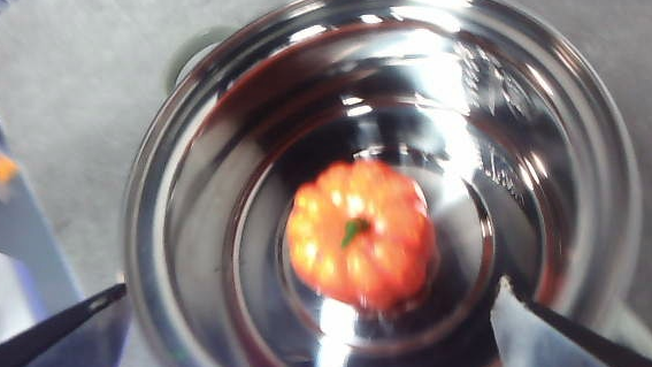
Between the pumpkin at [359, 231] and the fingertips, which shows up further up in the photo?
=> the pumpkin at [359, 231]
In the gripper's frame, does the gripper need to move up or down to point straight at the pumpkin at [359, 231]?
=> down
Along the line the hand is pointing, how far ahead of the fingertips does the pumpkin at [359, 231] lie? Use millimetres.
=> 121 millimetres
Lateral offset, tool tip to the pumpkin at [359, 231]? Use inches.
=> right 0.9 inches
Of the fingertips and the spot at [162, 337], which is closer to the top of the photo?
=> the fingertips
